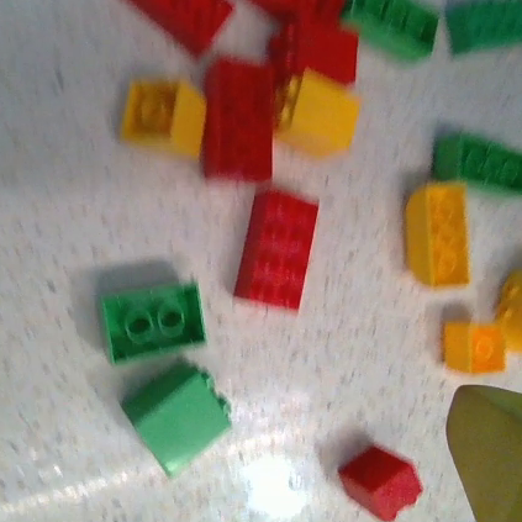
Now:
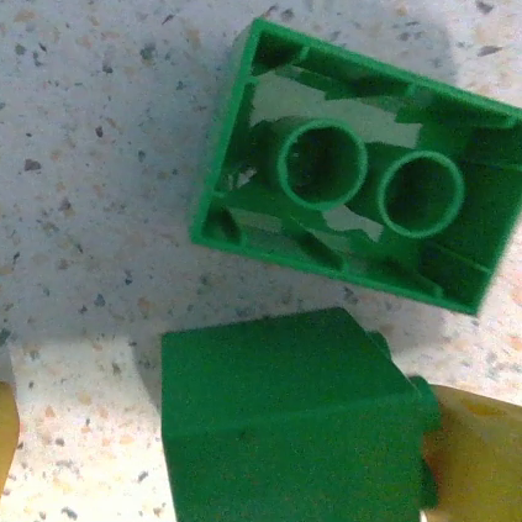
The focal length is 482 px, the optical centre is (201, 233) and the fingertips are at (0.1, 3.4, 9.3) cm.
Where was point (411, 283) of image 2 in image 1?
[184, 341]
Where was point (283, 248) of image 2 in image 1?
[140, 352]
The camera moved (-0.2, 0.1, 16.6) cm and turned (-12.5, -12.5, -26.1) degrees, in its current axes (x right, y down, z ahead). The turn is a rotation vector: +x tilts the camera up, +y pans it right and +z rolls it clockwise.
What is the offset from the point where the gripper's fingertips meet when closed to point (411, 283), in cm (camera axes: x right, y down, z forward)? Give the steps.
Same point in image 1: (184, 341)
Lens distortion: small
Without the rotation = (184, 341) rotated by (12.5, 12.5, 26.1) degrees = (264, 243)
Parallax in x = 264 - 411 = -147 px
Pixels from centre = 264 - 201 = 63 px
Depth = (focal length × move right - pixels from centre × move ahead) / parallax = (482 × (-0.2) - 63 × 16.6) / (-147) = (-96.4 - 1045.8) / (-147) = -1142.2 / (-147) = 7.8 cm
Right of the camera = (x - centre x) × depth / focal length = (411 - 201) × 7.8 / 482 = 3.4 cm
Down from the camera = (y - centre y) × depth / focal length = (283 - 233) × 7.8 / 482 = 0.8 cm
Offset = (right, down, depth) - fingertips = (3.4, 0.8, 7.8) - (0.1, 3.4, 9.3) = (3.3, -2.6, -1.5) cm
Between the fingers? no
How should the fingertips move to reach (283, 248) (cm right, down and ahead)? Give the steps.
Same point in image 1: (140, 352)
Lens distortion: small
Without the rotation = (140, 352) rotated by (12.5, 12.5, 26.1) degrees = (221, 233)
Parallax in x = 221 - 283 = -62 px
Pixels from centre = 221 - 201 = 20 px
Depth = (focal length × move right - pixels from centre × move ahead) / parallax = (482 × (-0.2) - 20 × 16.6) / (-62) = (-96.4 - 332) / (-62) = -428.4 / (-62) = 6.9 cm
Right of the camera = (x - centre x) × depth / focal length = (283 - 201) × 6.9 / 482 = 1.2 cm
Down from the camera = (y - centre y) × depth / focal length = (248 - 233) × 6.9 / 482 = 0.2 cm
Offset = (right, down, depth) - fingertips = (1.2, 0.2, 6.9) - (0.1, 3.4, 9.3) = (1.1, -3.2, -2.4) cm
Between the fingers? no
